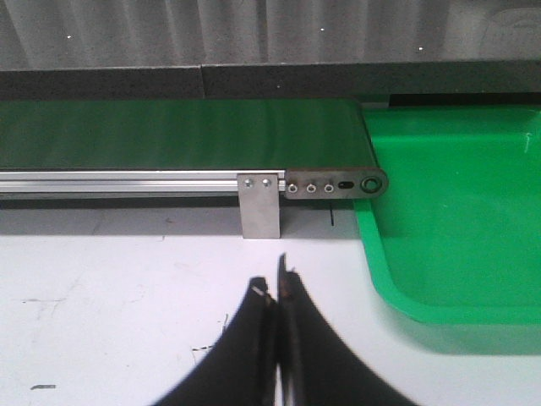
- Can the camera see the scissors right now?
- no
